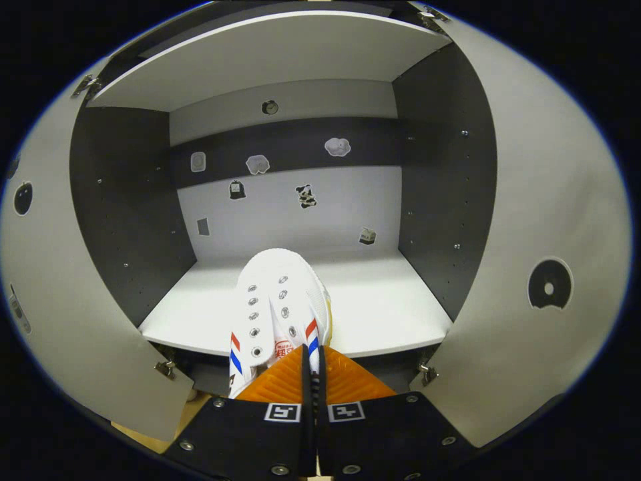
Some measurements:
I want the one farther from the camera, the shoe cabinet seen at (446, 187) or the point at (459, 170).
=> The shoe cabinet seen at (446, 187) is the more distant one.
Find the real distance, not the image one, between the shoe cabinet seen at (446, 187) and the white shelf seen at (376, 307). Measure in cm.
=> It comes to 22.1 cm.
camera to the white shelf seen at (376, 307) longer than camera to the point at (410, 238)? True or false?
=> false
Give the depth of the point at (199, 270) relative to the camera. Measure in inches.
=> 16.4 in from the camera.
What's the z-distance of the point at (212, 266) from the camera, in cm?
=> Maybe 43.6 cm.
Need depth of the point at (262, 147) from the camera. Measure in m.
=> The point at (262, 147) sits about 0.356 m away.
